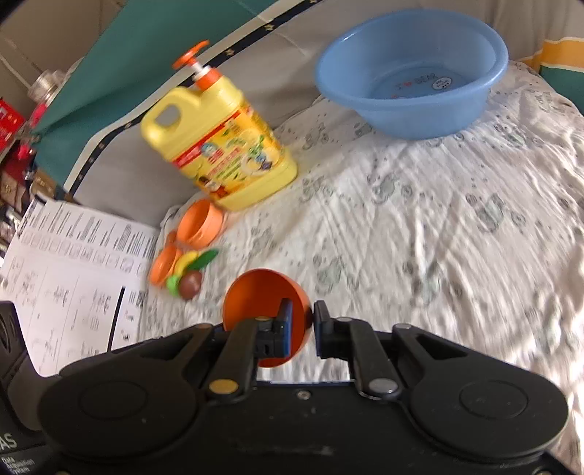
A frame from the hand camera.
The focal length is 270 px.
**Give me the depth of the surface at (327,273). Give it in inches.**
12.0

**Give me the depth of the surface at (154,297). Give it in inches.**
19.2

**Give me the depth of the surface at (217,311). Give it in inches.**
14.4

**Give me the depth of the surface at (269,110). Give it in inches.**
18.2

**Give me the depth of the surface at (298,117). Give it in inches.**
17.7

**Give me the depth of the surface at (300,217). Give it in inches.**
14.4

